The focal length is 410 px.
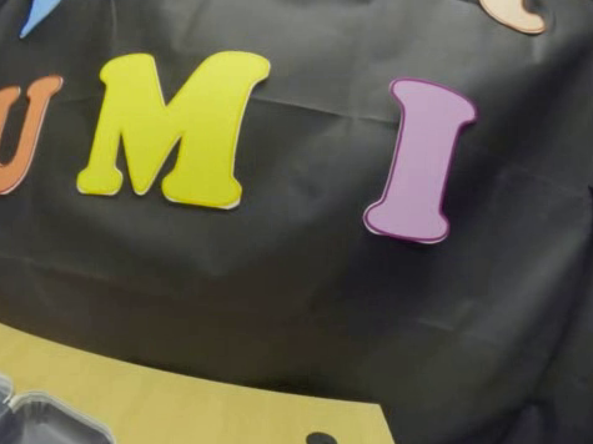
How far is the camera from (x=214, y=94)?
0.688 metres

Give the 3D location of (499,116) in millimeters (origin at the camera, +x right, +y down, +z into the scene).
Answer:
(363, -252, 690)

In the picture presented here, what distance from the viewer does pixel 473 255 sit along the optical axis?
2.361ft

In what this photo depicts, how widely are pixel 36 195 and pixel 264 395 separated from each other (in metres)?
0.633

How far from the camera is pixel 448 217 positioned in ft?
2.298

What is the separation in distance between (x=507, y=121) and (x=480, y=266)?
326 mm

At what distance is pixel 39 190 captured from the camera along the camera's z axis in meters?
0.686

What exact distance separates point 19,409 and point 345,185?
630 mm

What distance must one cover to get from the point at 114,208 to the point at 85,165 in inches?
4.66

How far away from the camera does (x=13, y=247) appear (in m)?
0.674

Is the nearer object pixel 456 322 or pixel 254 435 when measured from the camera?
pixel 254 435

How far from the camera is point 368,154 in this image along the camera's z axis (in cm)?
67.9

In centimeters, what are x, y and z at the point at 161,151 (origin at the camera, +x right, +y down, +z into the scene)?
(-23.2, -15.4, 69.7)

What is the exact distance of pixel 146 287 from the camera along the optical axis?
28.07 inches

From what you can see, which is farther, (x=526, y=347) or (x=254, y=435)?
(x=526, y=347)

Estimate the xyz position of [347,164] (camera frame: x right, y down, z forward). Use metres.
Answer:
(0.082, -0.113, 0.679)

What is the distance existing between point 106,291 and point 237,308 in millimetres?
260

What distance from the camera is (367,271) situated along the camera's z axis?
0.708 meters

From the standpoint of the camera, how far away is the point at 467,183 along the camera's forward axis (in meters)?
0.697

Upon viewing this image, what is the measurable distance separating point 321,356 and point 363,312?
0.125 m
